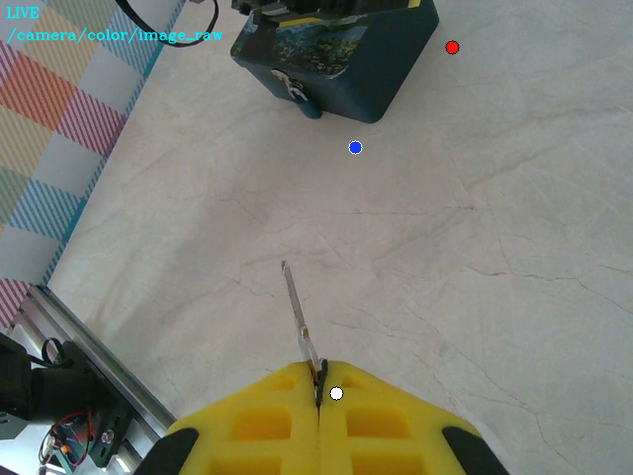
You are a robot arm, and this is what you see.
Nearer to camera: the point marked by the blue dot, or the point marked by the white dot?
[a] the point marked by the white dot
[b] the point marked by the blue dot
[a] the point marked by the white dot
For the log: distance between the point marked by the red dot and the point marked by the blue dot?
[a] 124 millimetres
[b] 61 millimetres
[a] 124 millimetres
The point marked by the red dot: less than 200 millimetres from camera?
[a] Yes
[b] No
[b] No
